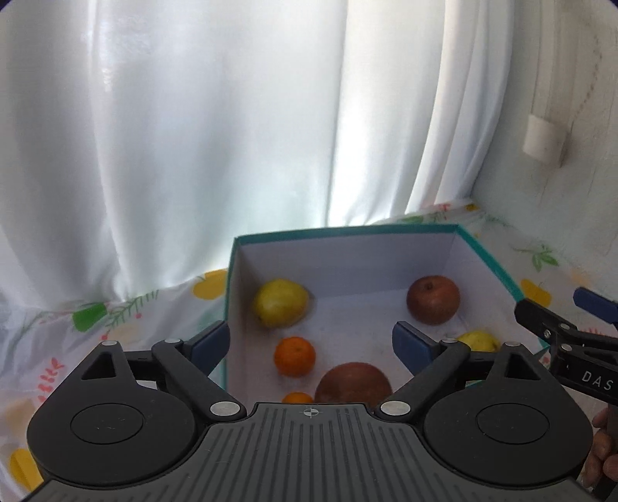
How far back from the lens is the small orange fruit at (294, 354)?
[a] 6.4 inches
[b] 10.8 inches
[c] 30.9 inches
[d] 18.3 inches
b
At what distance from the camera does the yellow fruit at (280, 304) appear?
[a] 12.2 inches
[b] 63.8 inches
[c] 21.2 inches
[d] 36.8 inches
a
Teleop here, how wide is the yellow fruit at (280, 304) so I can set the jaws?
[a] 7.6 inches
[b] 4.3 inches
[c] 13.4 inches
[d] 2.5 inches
d
